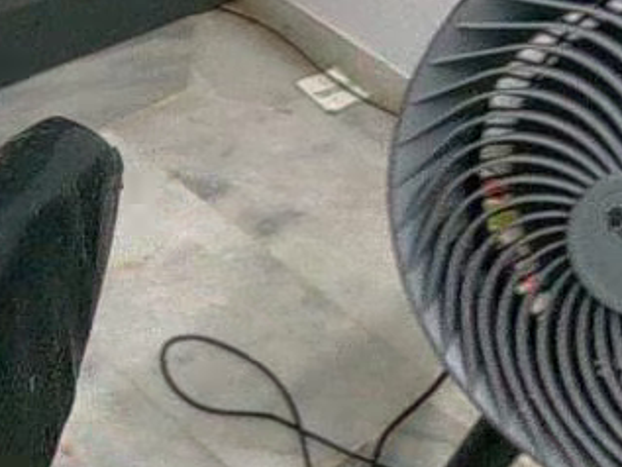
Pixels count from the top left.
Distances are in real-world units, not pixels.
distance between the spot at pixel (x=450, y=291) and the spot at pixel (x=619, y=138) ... 12.1 cm
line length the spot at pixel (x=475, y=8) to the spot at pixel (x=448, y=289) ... 14.2 cm
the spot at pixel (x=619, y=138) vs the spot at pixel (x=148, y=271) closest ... the spot at pixel (x=619, y=138)
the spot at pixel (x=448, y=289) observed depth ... 40.4 cm
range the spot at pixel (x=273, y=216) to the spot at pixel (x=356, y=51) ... 42.2 cm
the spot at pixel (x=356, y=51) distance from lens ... 147.8 cm
